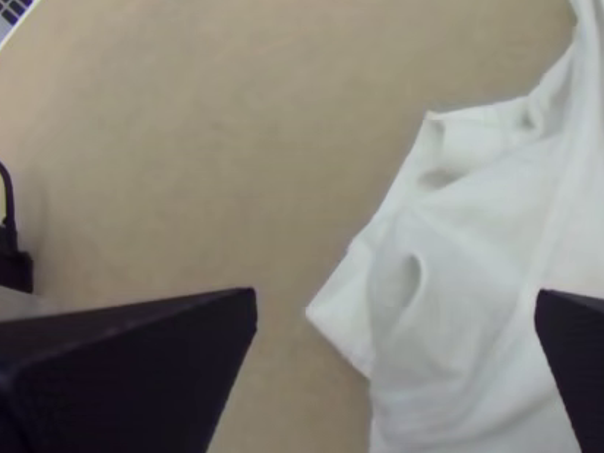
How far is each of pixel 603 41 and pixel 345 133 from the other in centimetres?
13.0

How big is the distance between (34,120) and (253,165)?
0.227 meters

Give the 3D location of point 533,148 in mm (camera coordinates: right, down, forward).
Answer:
(92, -31, 185)

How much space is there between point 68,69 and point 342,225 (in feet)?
0.906

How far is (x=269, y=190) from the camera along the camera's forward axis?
0.253 m

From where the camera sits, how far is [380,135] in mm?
236

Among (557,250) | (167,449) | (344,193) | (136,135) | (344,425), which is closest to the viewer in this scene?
(167,449)

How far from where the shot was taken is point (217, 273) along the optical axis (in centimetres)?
25.4

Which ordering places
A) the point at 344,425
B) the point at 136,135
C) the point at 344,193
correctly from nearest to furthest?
the point at 344,425, the point at 344,193, the point at 136,135

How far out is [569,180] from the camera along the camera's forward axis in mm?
174

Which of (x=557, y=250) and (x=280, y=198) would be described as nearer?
(x=557, y=250)

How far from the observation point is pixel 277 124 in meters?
0.261

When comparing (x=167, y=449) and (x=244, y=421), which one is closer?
(x=167, y=449)

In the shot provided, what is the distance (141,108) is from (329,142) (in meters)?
0.139

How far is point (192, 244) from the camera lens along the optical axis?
264 mm

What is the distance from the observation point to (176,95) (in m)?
0.298

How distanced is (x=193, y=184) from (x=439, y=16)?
0.527 feet

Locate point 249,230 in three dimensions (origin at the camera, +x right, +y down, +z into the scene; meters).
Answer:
(-0.026, 0.002, 0.252)

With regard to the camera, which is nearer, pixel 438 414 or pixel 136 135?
pixel 438 414

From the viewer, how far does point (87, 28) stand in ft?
1.206

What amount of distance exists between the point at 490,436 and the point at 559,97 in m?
0.143

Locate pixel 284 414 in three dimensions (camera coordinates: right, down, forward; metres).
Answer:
(-0.011, 0.087, 0.221)

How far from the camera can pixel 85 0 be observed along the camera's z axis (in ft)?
1.259
